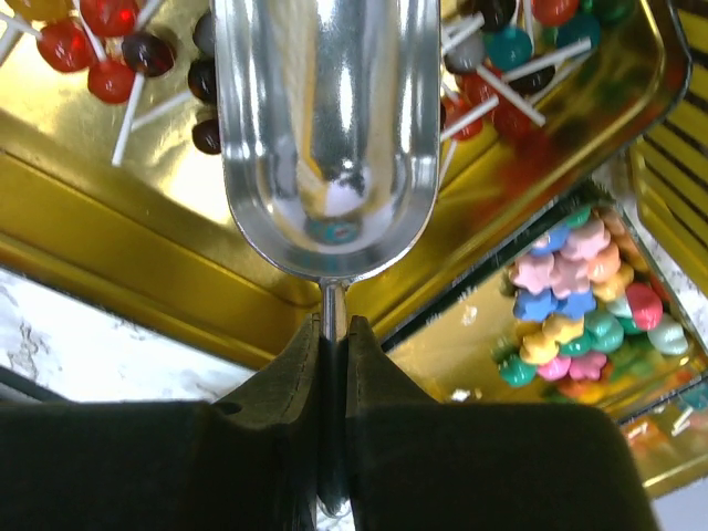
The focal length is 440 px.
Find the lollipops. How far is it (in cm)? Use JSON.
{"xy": [111, 80], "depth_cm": 13.1}
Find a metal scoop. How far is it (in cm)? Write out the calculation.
Pixel: (328, 133)
Endpoints: (228, 199), (434, 199)
Size in pixels = 434 - 228 = 206 px
Real size ≈ 5.4 cm
Distance = focal length · real size / size in pixels = 440 · 5.4 / 206 = 11.5 cm
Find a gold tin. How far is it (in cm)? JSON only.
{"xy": [132, 222], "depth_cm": 16.5}
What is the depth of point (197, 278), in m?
0.174
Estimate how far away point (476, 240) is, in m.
0.155
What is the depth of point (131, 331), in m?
0.217
